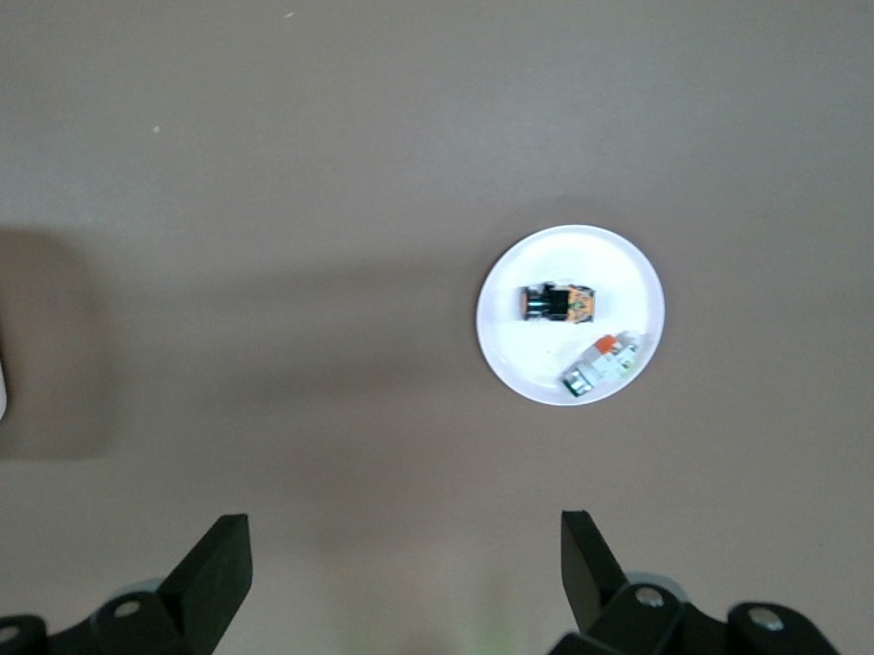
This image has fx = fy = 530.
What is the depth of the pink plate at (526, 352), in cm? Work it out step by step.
True span: about 18.8 cm
Edge pixels: (477, 315), (664, 315)
Apparent span = 664 - 477 = 187 px
Distance = focal length * true span / apparent span = 530 * 18.8 / 187 = 53.3 cm
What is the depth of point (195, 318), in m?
0.551
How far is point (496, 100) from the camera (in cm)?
49.5
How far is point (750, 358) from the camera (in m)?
0.551
